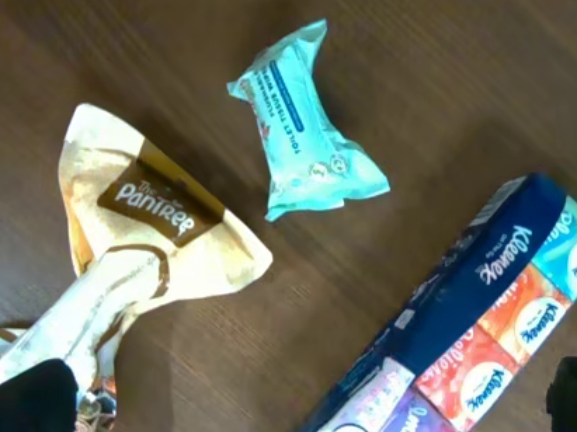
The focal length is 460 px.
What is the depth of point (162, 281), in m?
0.273
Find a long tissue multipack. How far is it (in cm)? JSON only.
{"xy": [421, 386], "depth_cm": 26.5}
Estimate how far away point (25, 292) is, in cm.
29.5
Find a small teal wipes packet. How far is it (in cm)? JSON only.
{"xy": [325, 173], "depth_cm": 28.3}
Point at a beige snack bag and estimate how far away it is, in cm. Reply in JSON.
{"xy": [166, 250], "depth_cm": 27.1}
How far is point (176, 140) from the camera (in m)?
0.318
